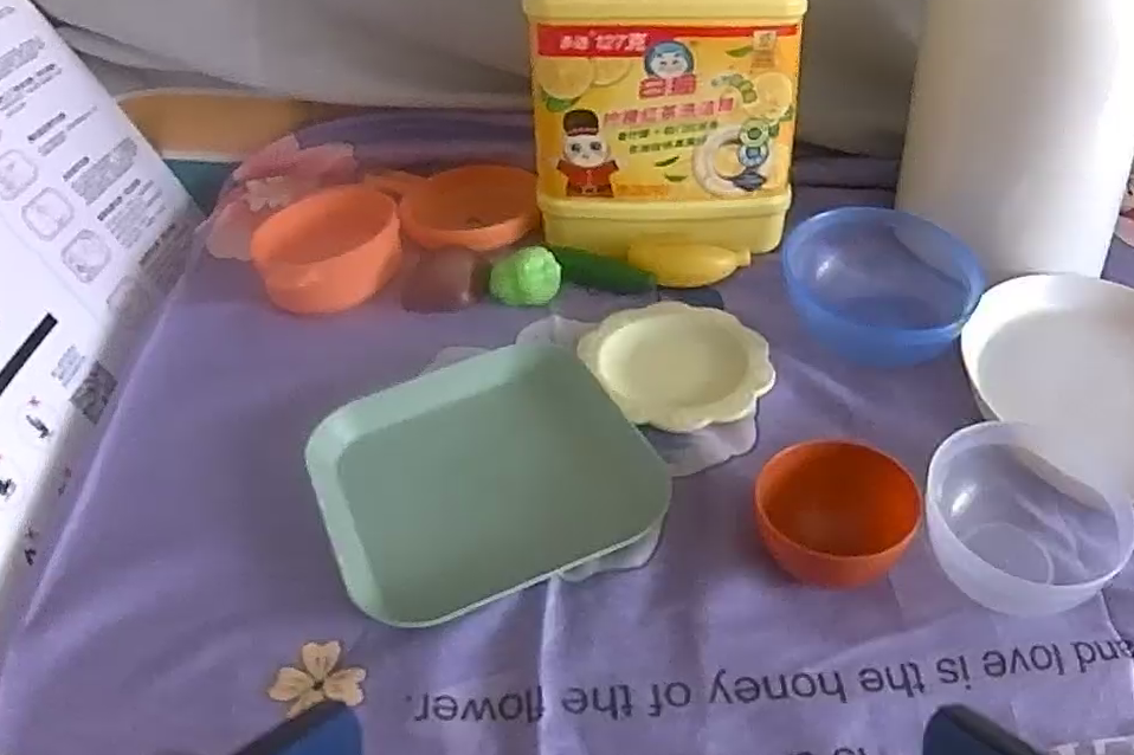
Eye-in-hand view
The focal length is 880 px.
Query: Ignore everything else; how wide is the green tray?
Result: ~14.3 cm
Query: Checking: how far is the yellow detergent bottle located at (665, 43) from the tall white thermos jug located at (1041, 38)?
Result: ~20.3 cm
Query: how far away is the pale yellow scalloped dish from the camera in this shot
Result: ~44.8 cm
